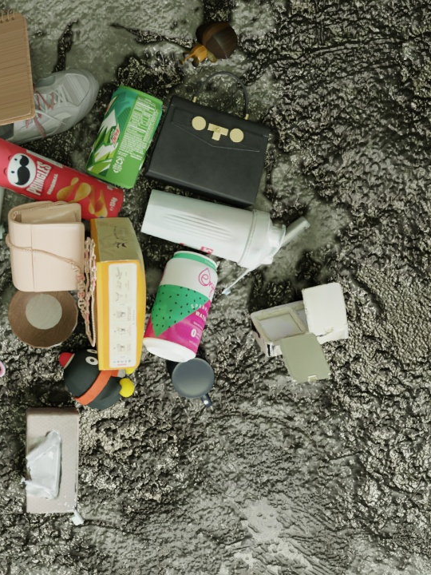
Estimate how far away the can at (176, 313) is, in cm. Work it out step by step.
Edge pixels: (197, 252), (165, 360)
Physical span: about 18.1 cm
Span in pixels = sqrt((197 - 165)^2 + (360 - 252)^2) = 113 px
Focal length: about 730 px
Distance = focal length * physical span / span in pixels = 730 * 18.1 / 113 = 116.9 cm
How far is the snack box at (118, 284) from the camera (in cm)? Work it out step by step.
Edge pixels: (116, 217), (124, 369)
Physical span: about 23.9 cm
Span in pixels = sqrt((124 - 116)^2 + (369 - 217)^2) = 152 px
Distance = focal length * physical span / span in pixels = 730 * 23.9 / 152 = 114.8 cm
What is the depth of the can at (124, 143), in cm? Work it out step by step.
Edge pixels: (142, 91), (107, 182)
Physical span: about 15.3 cm
Span in pixels = sqrt((142 - 107)^2 + (182 - 91)^2) = 97 px
Distance = focal length * physical span / span in pixels = 730 * 15.3 / 97 = 115.1 cm
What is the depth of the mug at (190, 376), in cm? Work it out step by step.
Edge pixels: (188, 360), (207, 406)
Physical span: about 8.5 cm
Span in pixels = sqrt((207 - 188)^2 + (406 - 360)^2) = 50 px
Distance = focal length * physical span / span in pixels = 730 * 8.5 / 50 = 124.1 cm
